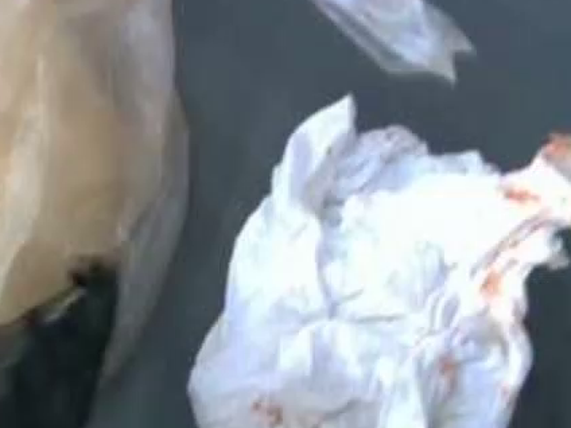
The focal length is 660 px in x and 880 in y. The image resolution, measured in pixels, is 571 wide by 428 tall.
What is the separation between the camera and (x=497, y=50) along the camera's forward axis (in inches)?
6.63

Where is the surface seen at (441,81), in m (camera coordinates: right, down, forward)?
(0.039, -0.024, 0.164)

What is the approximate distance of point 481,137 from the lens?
0.510 feet

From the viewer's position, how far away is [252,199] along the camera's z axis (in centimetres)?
15.1

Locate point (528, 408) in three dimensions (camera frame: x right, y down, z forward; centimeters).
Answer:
(4.8, 2.8, 12.4)

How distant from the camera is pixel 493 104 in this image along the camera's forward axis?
0.16 meters

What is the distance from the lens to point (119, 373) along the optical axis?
5.26 inches

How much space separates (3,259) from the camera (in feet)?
0.39

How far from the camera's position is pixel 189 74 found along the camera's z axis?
17.1cm

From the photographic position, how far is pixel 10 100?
0.12 metres

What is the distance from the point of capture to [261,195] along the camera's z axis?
15.1 centimetres

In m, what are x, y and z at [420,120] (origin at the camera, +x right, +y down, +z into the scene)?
(0.033, -0.017, 0.159)
